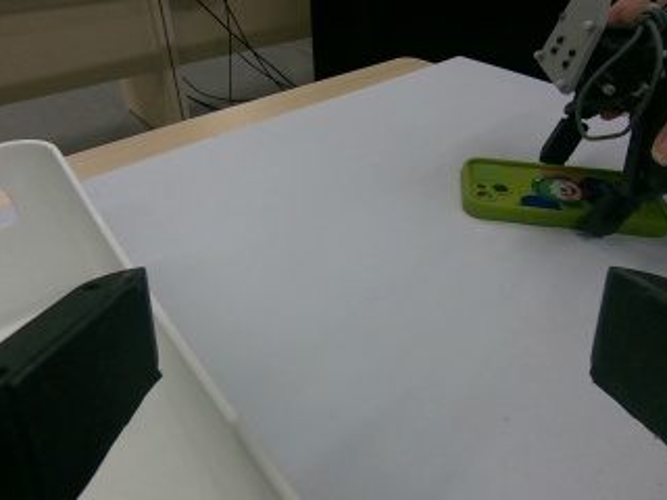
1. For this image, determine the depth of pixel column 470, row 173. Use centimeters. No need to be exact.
37
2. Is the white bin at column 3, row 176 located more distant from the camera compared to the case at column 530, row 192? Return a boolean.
False
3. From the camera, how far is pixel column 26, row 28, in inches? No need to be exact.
51
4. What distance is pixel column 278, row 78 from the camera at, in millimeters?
2199
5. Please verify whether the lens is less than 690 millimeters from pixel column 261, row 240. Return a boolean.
True
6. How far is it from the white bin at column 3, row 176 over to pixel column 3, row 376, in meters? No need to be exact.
0.22
